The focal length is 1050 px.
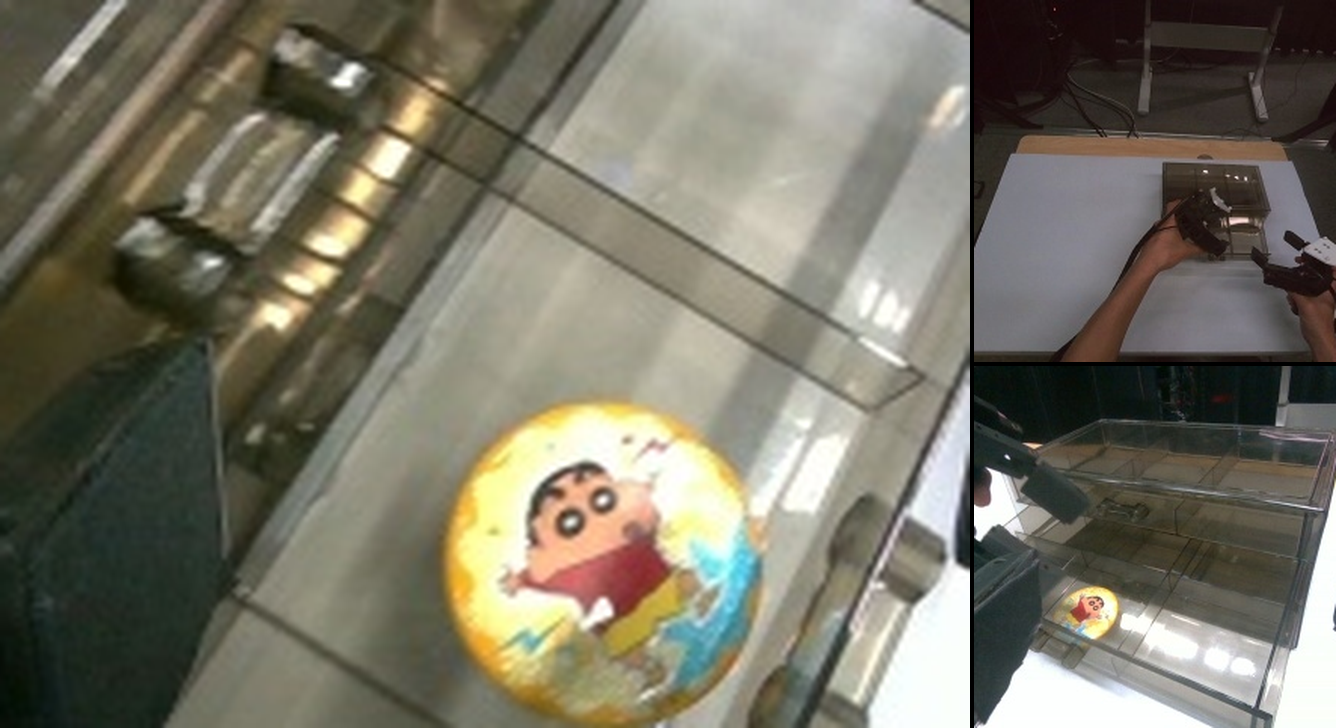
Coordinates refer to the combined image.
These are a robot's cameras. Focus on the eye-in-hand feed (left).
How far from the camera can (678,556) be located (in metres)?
0.14

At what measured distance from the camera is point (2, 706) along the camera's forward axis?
6.4 cm

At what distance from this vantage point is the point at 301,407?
169 mm

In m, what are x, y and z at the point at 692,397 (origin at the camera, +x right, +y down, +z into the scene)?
(0.038, 0.006, 0.189)

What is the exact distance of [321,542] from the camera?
18.0 cm

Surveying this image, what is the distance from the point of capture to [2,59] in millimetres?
205

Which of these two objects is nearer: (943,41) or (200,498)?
(200,498)

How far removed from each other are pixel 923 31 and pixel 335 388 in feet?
0.47

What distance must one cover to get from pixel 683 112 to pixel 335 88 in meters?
0.12

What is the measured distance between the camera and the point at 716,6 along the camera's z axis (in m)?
0.22

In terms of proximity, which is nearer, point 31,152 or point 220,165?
point 220,165

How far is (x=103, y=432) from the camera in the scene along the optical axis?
73 millimetres

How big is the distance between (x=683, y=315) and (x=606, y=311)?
1.4 centimetres

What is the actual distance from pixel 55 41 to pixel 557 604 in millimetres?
151

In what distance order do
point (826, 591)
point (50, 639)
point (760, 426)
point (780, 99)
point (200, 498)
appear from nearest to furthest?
point (50, 639), point (200, 498), point (826, 591), point (760, 426), point (780, 99)

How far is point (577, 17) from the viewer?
200mm

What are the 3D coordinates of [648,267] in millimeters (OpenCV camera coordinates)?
(31, -18, 197)
